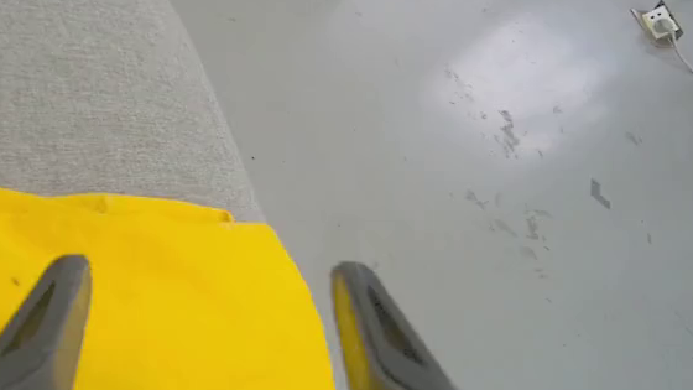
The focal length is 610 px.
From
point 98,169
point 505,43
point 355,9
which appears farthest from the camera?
point 505,43

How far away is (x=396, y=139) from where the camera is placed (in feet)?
3.01

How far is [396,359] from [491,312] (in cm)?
79.8

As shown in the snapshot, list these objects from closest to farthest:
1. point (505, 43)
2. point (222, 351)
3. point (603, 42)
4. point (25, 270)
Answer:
point (25, 270)
point (222, 351)
point (505, 43)
point (603, 42)

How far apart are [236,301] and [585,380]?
31.27 inches

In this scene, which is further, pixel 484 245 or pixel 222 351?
pixel 484 245

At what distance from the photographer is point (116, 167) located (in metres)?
0.23

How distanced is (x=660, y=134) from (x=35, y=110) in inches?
53.21

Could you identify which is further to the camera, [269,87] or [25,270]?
[269,87]

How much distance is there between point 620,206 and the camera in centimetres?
115.6

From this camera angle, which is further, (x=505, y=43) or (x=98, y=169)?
(x=505, y=43)

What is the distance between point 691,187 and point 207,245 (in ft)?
4.26

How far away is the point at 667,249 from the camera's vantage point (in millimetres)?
1172

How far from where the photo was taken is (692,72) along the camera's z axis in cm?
159.8

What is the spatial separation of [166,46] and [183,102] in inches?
1.47

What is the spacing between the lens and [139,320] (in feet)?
0.62

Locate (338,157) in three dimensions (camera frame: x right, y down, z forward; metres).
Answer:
(-0.011, -0.048, 0.835)

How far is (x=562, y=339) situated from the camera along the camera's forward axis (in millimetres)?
911

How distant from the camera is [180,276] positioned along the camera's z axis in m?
0.21

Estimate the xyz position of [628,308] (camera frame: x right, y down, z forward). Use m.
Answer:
(0.407, 0.171, 1.029)

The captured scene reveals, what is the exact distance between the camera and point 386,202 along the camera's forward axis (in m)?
0.85

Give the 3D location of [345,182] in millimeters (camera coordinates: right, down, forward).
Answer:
(-2, -15, 821)

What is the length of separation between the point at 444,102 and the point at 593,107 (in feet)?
1.26
